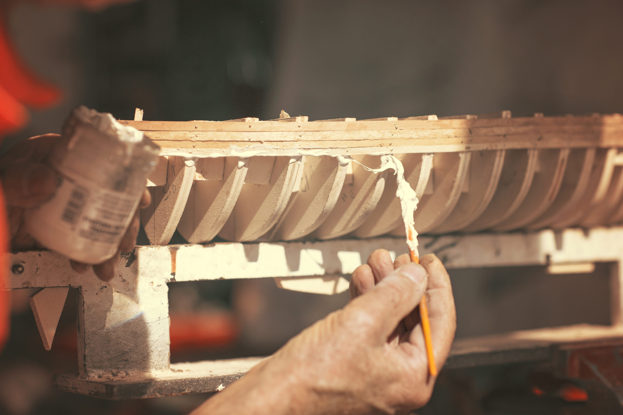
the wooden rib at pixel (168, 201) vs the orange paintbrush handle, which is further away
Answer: Between the wooden rib at pixel (168, 201) and the orange paintbrush handle, the more distant from the lens is the wooden rib.
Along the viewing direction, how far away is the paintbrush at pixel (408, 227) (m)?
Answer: The range from the camera to the paintbrush at pixel (408, 227) is 0.427 meters.
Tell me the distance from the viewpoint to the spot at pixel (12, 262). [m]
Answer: Along the camera's viewing axis, the spot at pixel (12, 262) is 0.428 meters out.
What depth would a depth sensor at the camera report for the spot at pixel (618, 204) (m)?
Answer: The distance from the camera to the spot at pixel (618, 204) is 0.605 meters.
